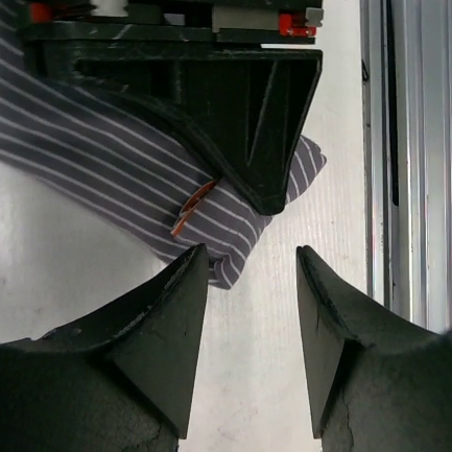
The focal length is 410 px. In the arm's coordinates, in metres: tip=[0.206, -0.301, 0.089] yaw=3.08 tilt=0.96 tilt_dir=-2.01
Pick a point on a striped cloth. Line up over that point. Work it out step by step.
Striped cloth: at (85, 141)
Going straight down, the gripper lands at: (208, 240)
Error right in the picture ~ -0.053 m
Error up in the picture ~ 0.045 m
Picture right, in the arm's axes = (cos(yaw), sin(yaw)) = (cos(3.08), sin(3.08)) = (-0.998, 0.062)
Picture up, in the arm's axes = (-sin(yaw), cos(yaw)) = (-0.062, -0.998)
Move = error right * picture right + error up * picture up = -0.053 * (-0.998, 0.062) + 0.045 * (-0.062, -0.998) = (0.050, -0.048) m
Goal = tip + move = (0.206, -0.301) + (0.050, -0.048) = (0.256, -0.349) m
Distance to move = sqrt(0.050**2 + (-0.048)**2) = 0.069 m
Lined up already (within 0.02 m)? 0.069 >= 0.02, so no
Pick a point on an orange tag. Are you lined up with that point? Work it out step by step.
Orange tag: at (189, 207)
Going straight down, the gripper lands at: (208, 240)
Error right in the picture ~ -0.007 m
Error up in the picture ~ 0.015 m
Picture right, in the arm's axes = (cos(yaw), sin(yaw)) = (cos(3.08), sin(3.08)) = (-0.998, 0.062)
Picture up, in the arm's axes = (-sin(yaw), cos(yaw)) = (-0.062, -0.998)
Move = error right * picture right + error up * picture up = -0.007 * (-0.998, 0.062) + 0.015 * (-0.062, -0.998) = (0.006, -0.015) m
Goal = tip + move = (0.206, -0.301) + (0.006, -0.015) = (0.212, -0.316) m
Distance to move = sqrt(0.006**2 + (-0.015)**2) = 0.016 m
Lined up (within 0.02 m)? 0.016 < 0.02, so yes
